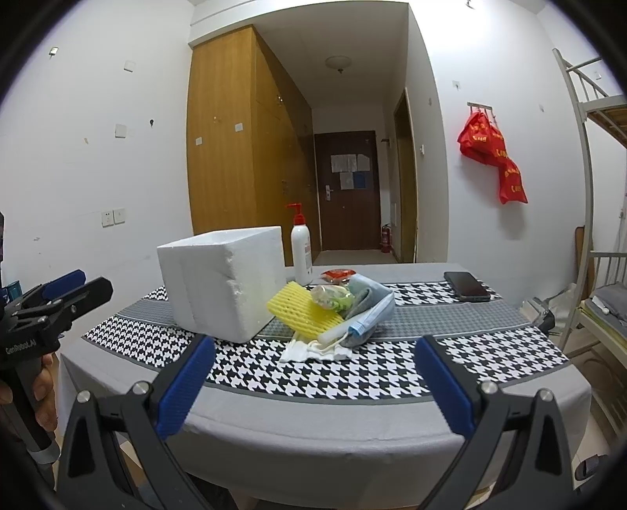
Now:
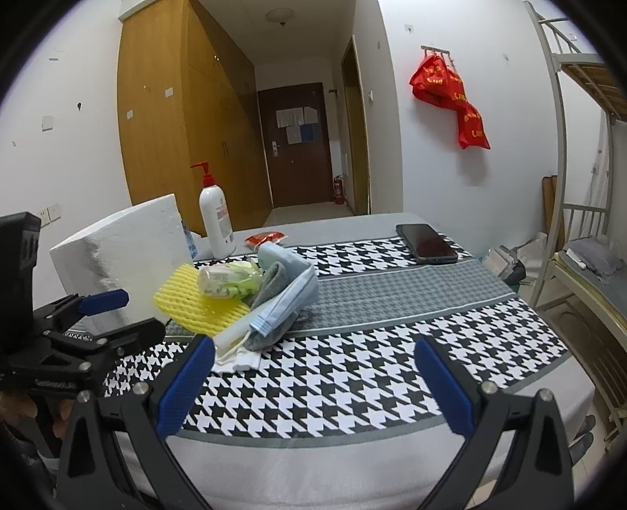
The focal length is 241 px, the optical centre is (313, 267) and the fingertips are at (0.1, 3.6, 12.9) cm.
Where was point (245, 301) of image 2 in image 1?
[340, 313]
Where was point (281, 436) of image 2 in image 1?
[372, 398]
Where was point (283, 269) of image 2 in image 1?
[371, 293]
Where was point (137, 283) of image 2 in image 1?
[251, 289]
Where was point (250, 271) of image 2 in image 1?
[346, 292]
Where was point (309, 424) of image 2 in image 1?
[391, 390]
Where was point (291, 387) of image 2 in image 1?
[376, 370]
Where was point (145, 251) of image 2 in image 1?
[260, 266]
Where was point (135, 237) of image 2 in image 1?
[256, 254]
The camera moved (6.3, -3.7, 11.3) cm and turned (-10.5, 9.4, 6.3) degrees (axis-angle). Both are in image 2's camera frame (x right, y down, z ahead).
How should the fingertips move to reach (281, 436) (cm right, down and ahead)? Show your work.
Match in image 1: (372, 398)
Lens distortion: too large to triangulate
Depth ≈ 15.2 cm
Right of the camera ≈ -2.5 cm
Down from the camera ≈ 13.1 cm
Offset = (right, down, depth) − fingertips = (-2.5, 13.1, 15.2) − (0.1, 3.6, 12.9) = (-2.6, 9.5, 2.3) cm
Would the fingertips close on that exact spot? no
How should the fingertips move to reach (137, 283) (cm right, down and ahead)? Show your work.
Match in image 1: (251, 289)
Lens distortion: too large to triangulate
Depth ≈ 23.9 cm
Right of the camera ≈ -21.9 cm
Down from the camera ≈ 2.0 cm
Offset = (right, down, depth) − fingertips = (-21.9, 2.0, 23.9) − (0.1, 3.6, 12.9) = (-22.0, -1.6, 11.0) cm
Would the fingertips close on that exact spot? no
